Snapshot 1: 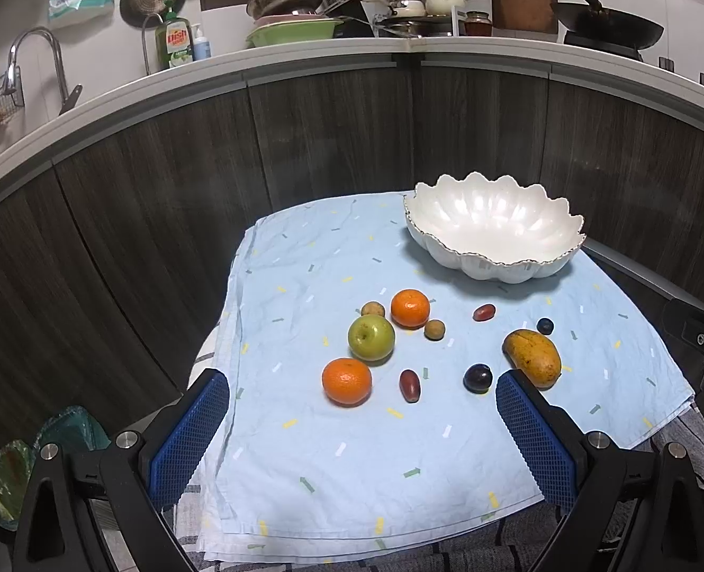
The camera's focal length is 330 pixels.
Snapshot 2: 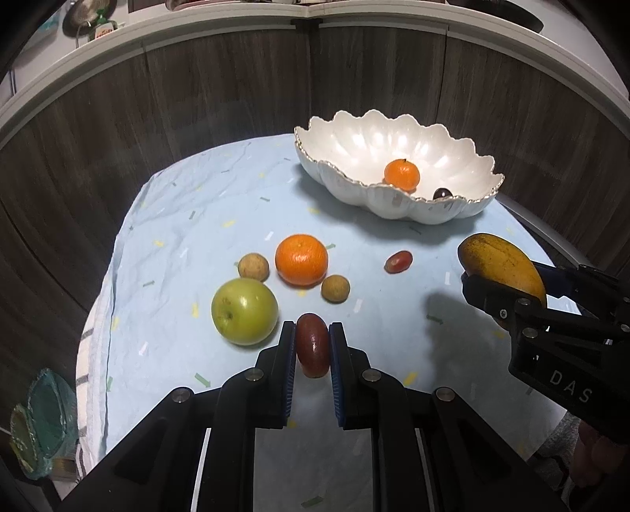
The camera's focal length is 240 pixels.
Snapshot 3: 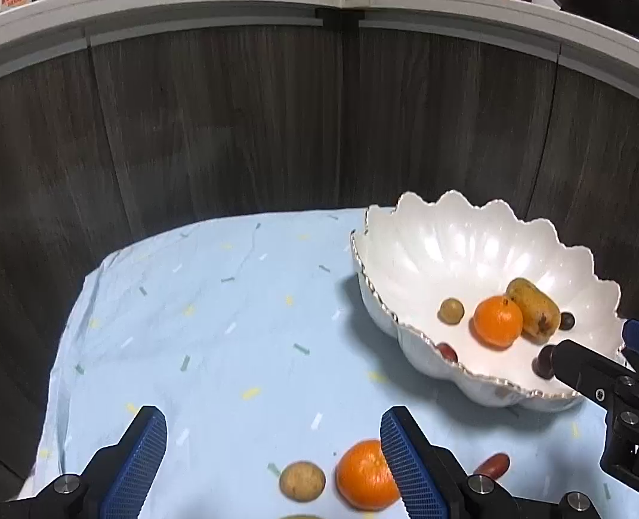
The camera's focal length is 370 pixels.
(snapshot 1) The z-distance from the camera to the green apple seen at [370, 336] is 317 millimetres.
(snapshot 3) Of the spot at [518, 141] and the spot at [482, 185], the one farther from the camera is the spot at [482, 185].
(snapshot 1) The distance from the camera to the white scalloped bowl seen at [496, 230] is 512 millimetres.
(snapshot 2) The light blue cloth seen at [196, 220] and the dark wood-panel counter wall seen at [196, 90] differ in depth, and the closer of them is the light blue cloth.
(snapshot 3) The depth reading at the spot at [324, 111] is 656 millimetres.
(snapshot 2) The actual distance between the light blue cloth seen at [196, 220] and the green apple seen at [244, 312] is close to 180 millimetres.
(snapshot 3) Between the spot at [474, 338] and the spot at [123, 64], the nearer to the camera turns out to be the spot at [474, 338].
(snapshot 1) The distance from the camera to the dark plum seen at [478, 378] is 285 millimetres.
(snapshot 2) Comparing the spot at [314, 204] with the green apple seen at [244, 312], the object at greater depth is the spot at [314, 204].
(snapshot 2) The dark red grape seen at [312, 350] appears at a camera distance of 103 millimetres.
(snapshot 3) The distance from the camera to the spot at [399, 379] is 279 millimetres.
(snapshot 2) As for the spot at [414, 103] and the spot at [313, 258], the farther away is the spot at [414, 103].
